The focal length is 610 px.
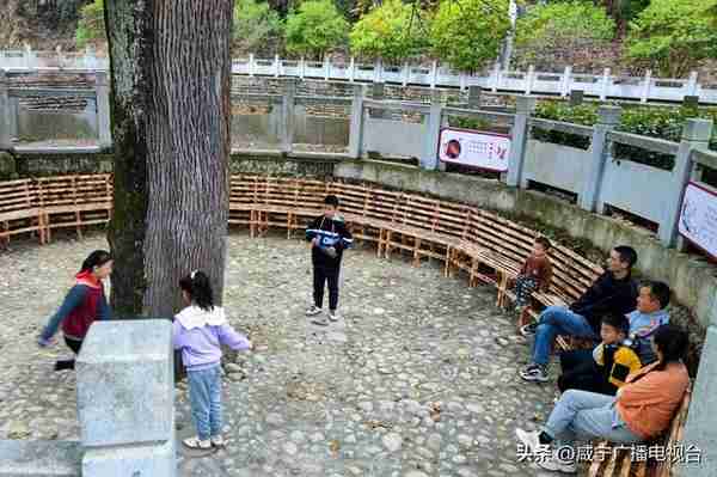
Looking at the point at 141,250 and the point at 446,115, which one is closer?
the point at 141,250

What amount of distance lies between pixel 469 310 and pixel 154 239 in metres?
4.40

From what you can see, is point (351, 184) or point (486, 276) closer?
point (486, 276)

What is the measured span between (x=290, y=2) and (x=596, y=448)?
4579cm

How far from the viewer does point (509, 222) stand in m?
9.05

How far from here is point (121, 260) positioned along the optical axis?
5.73m

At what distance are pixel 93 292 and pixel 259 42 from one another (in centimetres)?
4204

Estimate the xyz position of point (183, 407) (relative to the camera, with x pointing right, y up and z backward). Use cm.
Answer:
(-158, -152, -548)

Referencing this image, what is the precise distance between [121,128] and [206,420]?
106 inches

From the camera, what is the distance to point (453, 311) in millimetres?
8242

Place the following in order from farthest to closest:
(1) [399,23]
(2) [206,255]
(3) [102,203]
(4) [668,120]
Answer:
(1) [399,23] > (3) [102,203] > (4) [668,120] > (2) [206,255]

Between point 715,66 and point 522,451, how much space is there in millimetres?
36651

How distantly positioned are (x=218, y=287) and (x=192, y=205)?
934 millimetres

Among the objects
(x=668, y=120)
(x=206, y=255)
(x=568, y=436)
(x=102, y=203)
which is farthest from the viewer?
(x=102, y=203)

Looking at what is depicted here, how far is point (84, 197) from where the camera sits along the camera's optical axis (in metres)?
10.6

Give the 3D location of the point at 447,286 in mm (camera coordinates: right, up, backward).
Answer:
(1341, -720, -9148)

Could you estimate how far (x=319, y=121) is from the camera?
11820 millimetres

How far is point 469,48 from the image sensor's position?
33000mm

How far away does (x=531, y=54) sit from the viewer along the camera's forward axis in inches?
1502

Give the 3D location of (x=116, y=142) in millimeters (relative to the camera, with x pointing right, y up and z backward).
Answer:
(-2211, 874, -5551)

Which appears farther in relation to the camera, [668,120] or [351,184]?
[351,184]

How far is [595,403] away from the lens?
473 centimetres

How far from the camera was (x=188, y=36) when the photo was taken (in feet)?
17.4
